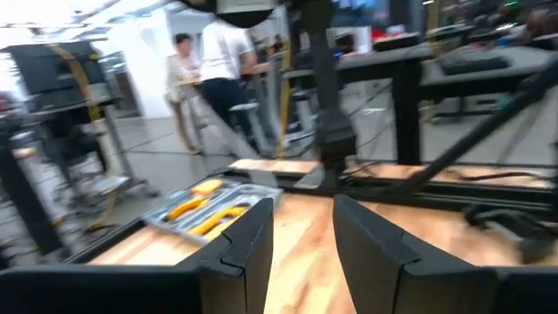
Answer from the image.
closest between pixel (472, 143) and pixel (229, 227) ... Pixel (229, 227).
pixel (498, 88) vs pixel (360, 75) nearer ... Pixel (498, 88).
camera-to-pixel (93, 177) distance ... 2.920 meters.
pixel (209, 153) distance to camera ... 3.720 meters.
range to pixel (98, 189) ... 2.664 meters.
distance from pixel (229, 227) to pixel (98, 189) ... 3.124 meters.
